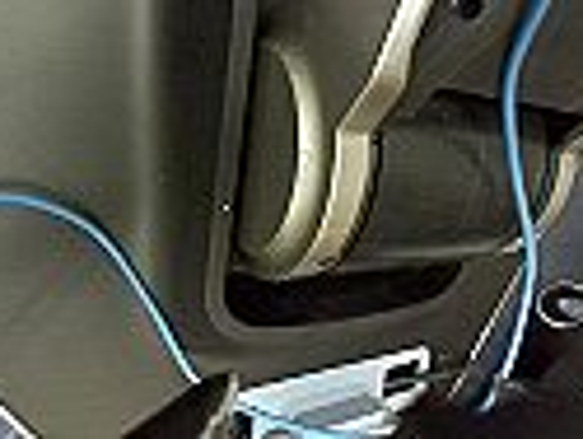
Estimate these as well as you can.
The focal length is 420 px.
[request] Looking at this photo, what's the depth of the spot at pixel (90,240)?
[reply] around 0.205 m
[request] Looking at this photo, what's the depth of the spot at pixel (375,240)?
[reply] around 0.184 m
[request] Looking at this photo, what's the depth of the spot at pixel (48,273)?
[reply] around 0.198 m
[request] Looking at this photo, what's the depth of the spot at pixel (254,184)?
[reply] around 0.199 m
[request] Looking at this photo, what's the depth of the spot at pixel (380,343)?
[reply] around 0.327 m
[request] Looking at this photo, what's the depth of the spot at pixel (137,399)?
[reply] around 0.238 m
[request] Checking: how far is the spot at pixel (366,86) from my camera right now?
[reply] around 0.144 m
